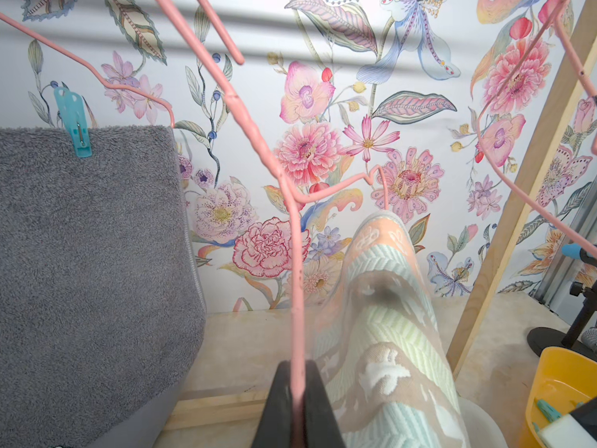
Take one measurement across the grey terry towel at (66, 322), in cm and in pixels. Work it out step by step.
Real size ≈ 31.0 cm
Edge pixels: (66, 132), (66, 447)
Size in pixels = 447 - 132 = 315 px
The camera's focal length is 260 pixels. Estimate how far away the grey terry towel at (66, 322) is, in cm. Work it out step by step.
Distance = focal length · real size / size in pixels = 260 · 31.0 / 315 = 25.6 cm
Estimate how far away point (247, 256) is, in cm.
53.7
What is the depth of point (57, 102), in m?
0.238
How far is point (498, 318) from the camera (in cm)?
62.6
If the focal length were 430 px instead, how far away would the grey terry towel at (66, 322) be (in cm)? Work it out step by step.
Distance = focal length · real size / size in pixels = 430 · 31.0 / 315 = 42.3 cm
